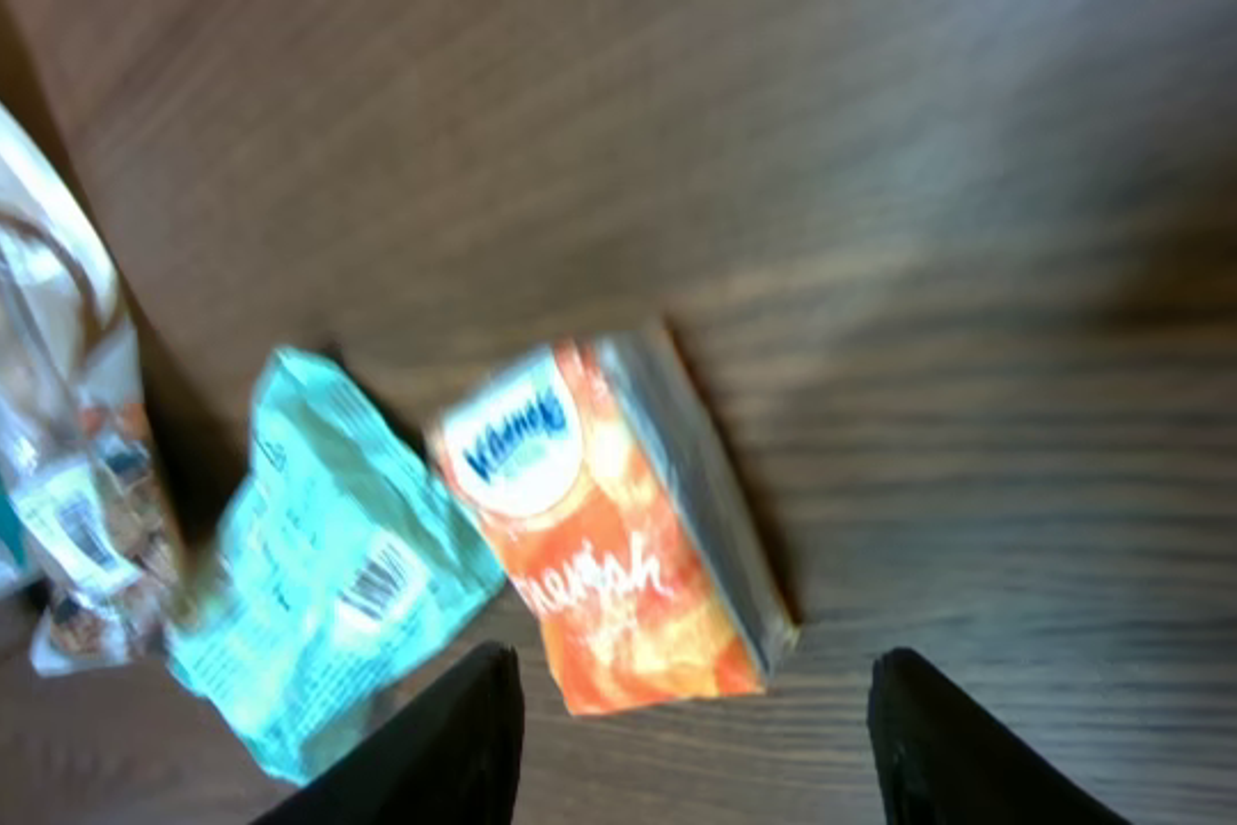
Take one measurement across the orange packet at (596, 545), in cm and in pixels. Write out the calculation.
Real size ≈ 5.1 cm
Endpoints: (515, 585), (732, 480)
Apparent size = √((732 - 515)² + (585 - 480)²) = 241 px
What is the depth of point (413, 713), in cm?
7.2
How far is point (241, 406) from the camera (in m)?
0.221
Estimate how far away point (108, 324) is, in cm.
23.2
